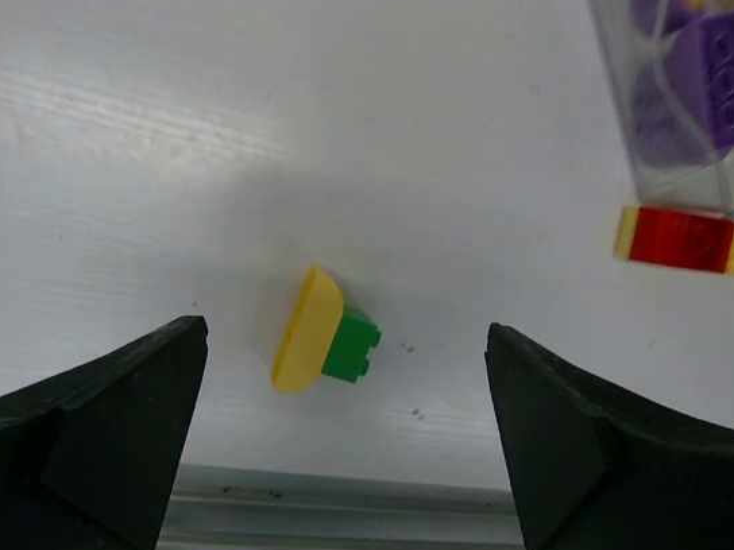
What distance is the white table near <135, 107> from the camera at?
Around 25.0 centimeters
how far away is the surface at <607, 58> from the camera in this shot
Around 29.8 centimeters
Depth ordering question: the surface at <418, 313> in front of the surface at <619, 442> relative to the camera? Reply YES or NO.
NO
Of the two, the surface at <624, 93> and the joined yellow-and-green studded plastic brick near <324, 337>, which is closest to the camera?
The joined yellow-and-green studded plastic brick near <324, 337>
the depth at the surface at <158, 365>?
Around 11.9 centimeters
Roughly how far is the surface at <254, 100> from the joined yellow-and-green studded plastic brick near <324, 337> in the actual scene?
Around 12.2 centimeters
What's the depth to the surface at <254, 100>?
Around 26.1 centimeters
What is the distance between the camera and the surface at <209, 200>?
Around 26.4 centimeters
